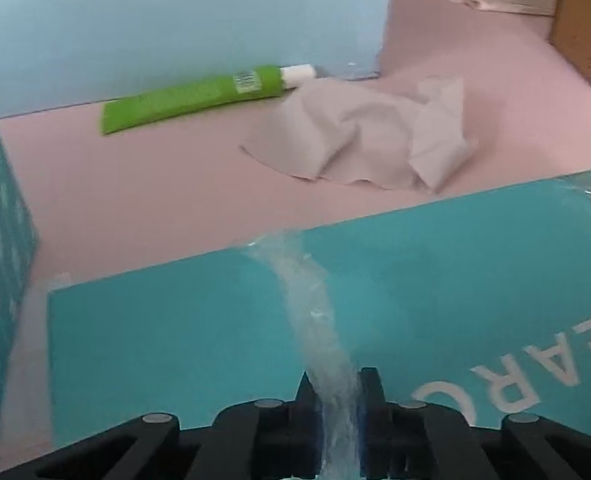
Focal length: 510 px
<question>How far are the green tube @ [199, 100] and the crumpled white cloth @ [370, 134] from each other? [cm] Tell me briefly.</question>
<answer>12.0 cm</answer>
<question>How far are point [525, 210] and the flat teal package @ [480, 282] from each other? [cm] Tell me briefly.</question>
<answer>5.3 cm</answer>
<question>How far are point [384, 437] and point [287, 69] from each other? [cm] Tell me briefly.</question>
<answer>30.5 cm</answer>
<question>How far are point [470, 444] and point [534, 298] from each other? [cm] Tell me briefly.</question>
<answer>12.3 cm</answer>
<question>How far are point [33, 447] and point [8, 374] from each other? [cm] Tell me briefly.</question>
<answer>4.0 cm</answer>
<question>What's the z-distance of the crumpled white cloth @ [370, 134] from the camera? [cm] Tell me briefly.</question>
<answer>Estimated at 30.7 cm.</answer>
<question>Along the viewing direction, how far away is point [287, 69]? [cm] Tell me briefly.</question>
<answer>Its depth is about 35.4 cm.</answer>
